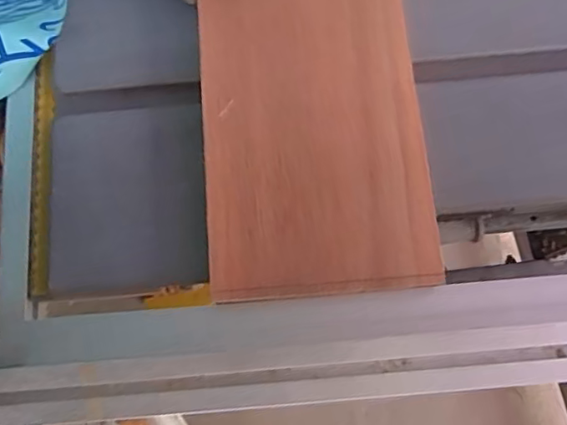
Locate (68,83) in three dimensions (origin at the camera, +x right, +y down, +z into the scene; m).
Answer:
(-0.172, -0.103, 0.429)

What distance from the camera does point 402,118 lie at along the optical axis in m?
0.387

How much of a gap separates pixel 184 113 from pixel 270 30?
3.52 inches

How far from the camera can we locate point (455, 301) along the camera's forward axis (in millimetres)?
366

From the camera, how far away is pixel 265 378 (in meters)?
0.291

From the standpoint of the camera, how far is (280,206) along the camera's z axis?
375mm

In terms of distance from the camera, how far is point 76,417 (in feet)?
0.950

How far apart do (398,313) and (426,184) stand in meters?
0.089

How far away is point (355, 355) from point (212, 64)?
0.230 meters

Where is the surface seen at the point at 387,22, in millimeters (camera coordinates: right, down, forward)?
(76, -142, 407)

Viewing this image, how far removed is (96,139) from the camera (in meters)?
0.402

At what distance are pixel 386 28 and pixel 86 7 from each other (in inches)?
9.46

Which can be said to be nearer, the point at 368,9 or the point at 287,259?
the point at 287,259

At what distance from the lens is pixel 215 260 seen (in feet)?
1.192

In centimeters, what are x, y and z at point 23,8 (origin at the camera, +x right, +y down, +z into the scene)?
(-16.4, -12.9, 33.9)

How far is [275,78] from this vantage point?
39.7 cm

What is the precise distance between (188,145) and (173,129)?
0.017 metres

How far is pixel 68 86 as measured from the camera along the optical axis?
1.409 feet

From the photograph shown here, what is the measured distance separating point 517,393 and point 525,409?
0.033 metres
